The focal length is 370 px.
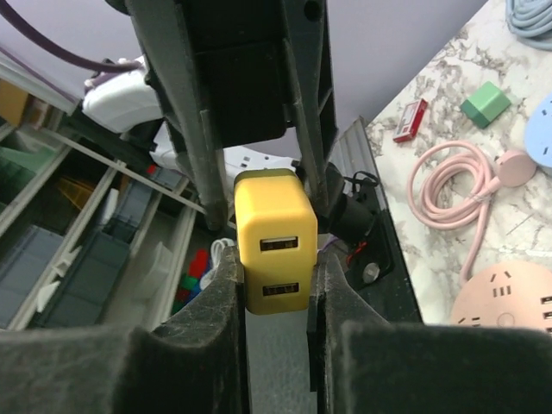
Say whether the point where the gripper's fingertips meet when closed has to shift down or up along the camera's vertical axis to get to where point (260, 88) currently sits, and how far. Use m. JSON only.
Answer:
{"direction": "up", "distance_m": 0.078}

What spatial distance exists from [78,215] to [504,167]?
2534 mm

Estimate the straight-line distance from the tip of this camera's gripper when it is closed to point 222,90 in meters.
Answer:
0.091

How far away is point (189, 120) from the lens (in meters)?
0.144

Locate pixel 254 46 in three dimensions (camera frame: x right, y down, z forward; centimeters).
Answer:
(-1.0, -7.4, 17.4)

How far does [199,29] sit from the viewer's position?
0.171 metres

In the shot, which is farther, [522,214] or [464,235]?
[464,235]

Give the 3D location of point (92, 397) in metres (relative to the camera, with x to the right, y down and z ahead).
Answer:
(-0.015, 0.016, 0.032)

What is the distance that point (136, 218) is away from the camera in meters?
2.551

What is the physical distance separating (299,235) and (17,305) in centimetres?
241.2

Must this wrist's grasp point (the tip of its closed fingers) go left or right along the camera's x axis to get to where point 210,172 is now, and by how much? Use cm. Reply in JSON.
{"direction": "left", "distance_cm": 2.9}

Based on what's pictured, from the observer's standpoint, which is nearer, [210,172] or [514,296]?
[210,172]

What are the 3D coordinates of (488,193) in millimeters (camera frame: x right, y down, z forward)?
(227, -14, 381)

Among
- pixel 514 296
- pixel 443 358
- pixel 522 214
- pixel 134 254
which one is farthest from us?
pixel 134 254

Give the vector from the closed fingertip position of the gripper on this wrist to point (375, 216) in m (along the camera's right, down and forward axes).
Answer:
(0.145, -0.004, 0.402)

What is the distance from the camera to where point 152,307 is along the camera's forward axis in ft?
8.207

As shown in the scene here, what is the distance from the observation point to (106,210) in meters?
2.506

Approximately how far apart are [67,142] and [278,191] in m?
2.796

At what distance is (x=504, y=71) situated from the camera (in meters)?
0.464

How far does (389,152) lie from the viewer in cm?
61.4

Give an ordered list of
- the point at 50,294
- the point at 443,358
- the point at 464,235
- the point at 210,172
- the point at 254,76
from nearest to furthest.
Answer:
the point at 443,358 < the point at 210,172 < the point at 254,76 < the point at 464,235 < the point at 50,294

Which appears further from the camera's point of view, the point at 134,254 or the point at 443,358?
the point at 134,254

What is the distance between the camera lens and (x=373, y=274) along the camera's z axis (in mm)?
498

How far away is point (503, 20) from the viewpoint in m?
0.510

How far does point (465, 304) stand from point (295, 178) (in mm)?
271

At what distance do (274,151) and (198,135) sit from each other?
682mm

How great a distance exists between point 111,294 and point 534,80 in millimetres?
2376
